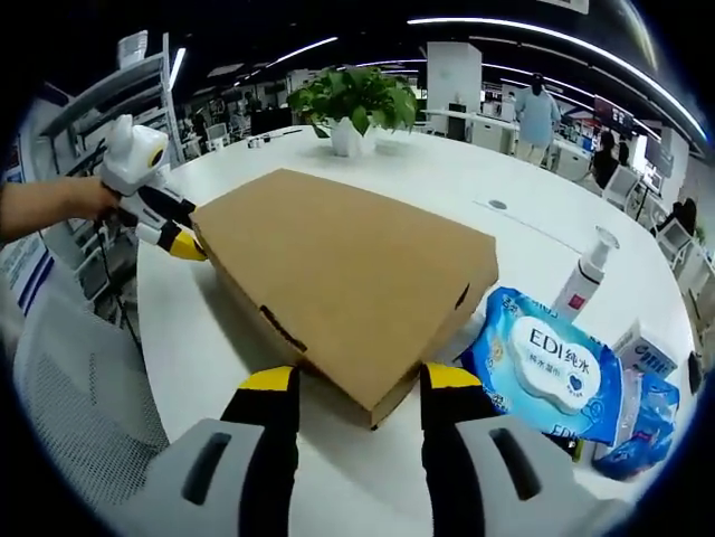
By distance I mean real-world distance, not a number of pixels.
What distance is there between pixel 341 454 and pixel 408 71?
6.69 m

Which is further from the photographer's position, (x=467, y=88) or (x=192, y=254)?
(x=467, y=88)

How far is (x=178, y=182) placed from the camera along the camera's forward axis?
0.74m

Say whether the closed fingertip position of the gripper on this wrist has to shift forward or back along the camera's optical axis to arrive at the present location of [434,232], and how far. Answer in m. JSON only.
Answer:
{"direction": "forward", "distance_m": 0.034}

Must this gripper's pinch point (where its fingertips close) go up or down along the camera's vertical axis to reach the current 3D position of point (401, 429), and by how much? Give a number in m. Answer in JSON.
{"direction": "down", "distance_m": 0.067}

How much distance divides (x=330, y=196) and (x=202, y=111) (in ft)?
21.89

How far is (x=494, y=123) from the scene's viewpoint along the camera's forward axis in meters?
2.16

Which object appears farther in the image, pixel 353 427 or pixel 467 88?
pixel 467 88

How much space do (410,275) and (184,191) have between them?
82.5 cm

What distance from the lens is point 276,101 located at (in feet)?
16.01

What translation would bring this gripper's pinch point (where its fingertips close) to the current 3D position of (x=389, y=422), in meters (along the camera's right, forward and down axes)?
(0.011, 0.018, 0.062)

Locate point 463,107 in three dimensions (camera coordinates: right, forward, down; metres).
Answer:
(2.263, 3.921, -3.389)

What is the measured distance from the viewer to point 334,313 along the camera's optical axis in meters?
0.11

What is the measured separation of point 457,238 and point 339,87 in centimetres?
52.2

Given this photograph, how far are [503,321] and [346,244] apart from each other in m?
0.14

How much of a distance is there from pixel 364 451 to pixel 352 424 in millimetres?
24

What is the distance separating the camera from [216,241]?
17.9 cm

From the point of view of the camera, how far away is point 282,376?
0.312 feet

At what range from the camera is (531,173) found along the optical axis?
584 millimetres

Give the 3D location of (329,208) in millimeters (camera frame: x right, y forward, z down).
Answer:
(-26, 198, -48)

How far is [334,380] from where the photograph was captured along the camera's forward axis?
0.09 meters

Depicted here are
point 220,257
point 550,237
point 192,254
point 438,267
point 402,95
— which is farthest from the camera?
point 402,95

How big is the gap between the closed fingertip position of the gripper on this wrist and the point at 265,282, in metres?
0.08

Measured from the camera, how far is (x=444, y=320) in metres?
0.11

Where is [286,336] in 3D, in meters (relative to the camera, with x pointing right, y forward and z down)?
(-0.035, 0.106, 0.035)

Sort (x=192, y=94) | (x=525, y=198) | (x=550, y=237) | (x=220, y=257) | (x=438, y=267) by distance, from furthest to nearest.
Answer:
(x=192, y=94) → (x=525, y=198) → (x=550, y=237) → (x=220, y=257) → (x=438, y=267)

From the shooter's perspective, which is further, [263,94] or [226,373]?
[263,94]
